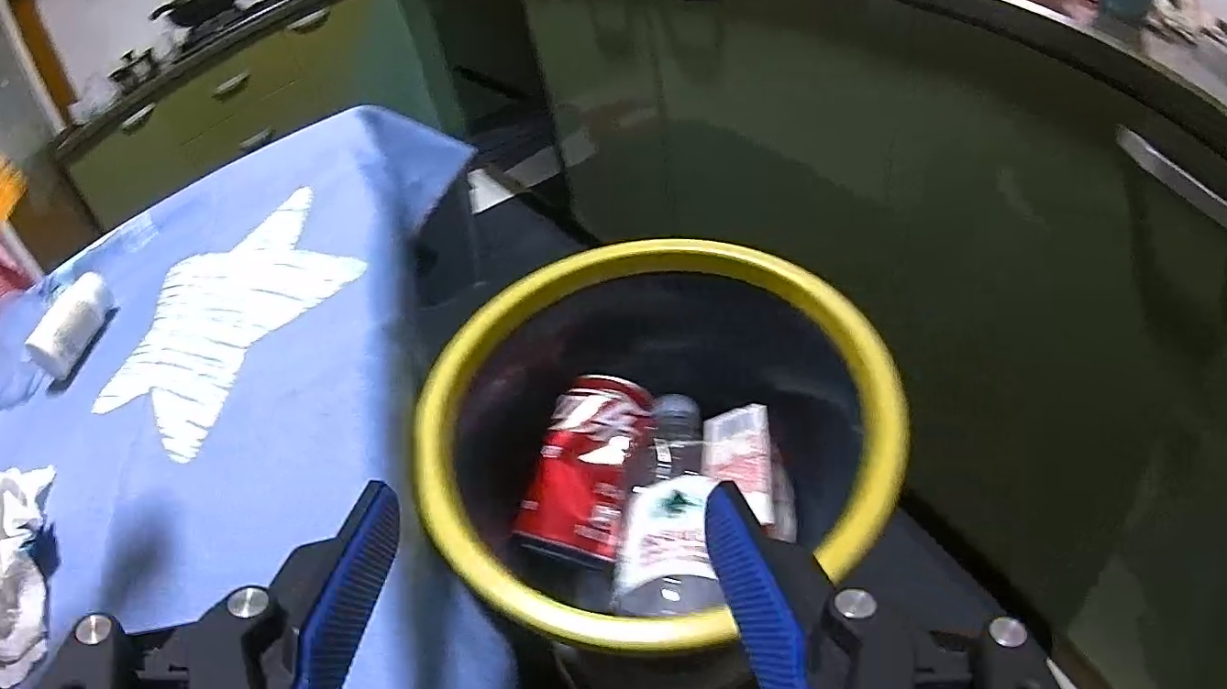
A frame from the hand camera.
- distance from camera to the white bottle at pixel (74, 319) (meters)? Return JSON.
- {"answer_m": 0.327}
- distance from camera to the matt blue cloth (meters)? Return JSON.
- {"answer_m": 0.231}
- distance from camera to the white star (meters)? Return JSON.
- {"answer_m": 0.325}
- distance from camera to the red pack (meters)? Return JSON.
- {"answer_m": 0.314}
